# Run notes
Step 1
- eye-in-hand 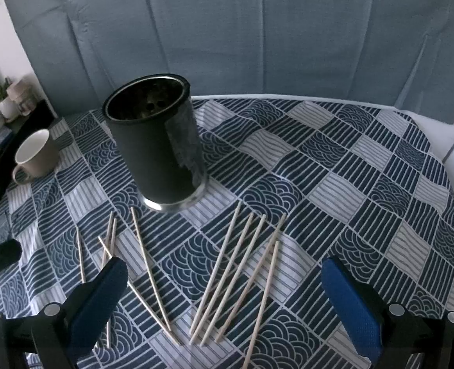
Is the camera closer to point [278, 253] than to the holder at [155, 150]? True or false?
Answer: false
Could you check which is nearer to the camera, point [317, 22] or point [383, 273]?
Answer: point [383, 273]
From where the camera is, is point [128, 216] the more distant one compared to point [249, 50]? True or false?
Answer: false
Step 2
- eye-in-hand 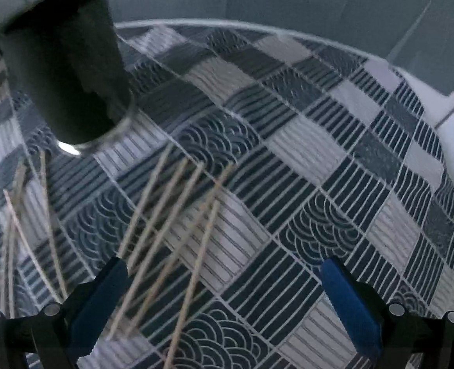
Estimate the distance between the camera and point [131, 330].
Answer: 168 mm
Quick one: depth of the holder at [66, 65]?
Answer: 142 mm
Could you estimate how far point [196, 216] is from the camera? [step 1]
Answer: 342 mm
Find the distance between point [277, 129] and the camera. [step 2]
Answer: 273 mm
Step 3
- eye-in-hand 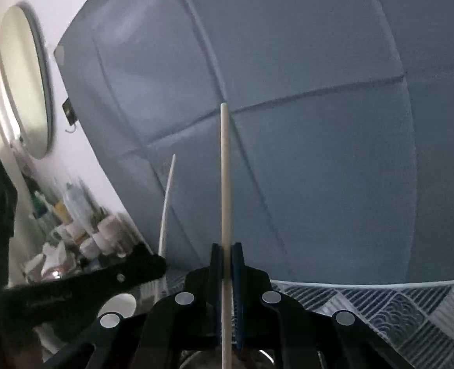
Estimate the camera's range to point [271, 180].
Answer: 310 mm
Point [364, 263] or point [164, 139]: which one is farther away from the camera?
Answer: point [164, 139]
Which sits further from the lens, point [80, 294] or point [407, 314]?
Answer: point [407, 314]
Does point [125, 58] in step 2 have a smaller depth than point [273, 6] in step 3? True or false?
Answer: false
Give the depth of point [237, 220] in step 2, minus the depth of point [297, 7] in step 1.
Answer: -119 mm
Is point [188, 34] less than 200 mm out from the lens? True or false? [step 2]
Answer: false
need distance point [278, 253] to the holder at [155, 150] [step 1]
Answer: 200 mm
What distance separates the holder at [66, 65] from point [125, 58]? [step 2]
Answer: 200 mm
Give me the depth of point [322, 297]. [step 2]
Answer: 197 mm
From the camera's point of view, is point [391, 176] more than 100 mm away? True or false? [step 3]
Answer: true
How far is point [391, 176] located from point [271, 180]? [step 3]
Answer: 154 mm
